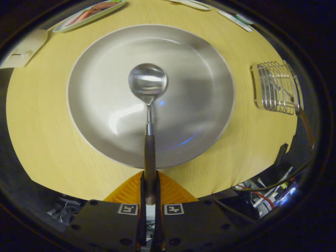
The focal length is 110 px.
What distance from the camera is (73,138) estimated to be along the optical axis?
132 millimetres

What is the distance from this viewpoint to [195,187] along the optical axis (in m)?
0.18

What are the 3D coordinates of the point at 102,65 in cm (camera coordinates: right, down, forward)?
(-7.9, -9.1, 10.8)

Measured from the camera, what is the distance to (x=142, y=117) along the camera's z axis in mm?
135

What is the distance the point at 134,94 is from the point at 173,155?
0.10 meters

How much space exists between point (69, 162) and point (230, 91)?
11.10 inches

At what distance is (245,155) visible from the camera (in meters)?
0.18

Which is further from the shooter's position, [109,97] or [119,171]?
[119,171]

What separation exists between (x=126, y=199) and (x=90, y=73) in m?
0.16

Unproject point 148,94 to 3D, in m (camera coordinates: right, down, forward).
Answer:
(-0.021, -0.042, 0.126)

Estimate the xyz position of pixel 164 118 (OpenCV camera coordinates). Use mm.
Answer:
(-5, -11, 139)

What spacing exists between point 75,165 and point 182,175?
190mm

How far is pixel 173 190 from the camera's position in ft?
0.30

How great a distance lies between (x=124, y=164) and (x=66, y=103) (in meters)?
0.14

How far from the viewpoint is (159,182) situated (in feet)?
0.34

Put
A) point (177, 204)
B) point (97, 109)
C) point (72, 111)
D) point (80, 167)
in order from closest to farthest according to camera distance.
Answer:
point (177, 204) → point (72, 111) → point (97, 109) → point (80, 167)

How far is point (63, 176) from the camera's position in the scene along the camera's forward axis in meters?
0.14

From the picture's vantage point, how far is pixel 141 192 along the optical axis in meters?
0.09

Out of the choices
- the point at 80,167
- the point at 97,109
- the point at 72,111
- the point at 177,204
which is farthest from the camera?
the point at 80,167

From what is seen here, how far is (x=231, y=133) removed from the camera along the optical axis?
0.17m

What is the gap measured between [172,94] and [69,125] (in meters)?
0.16

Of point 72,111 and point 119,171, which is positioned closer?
point 72,111

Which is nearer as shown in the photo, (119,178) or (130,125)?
(130,125)
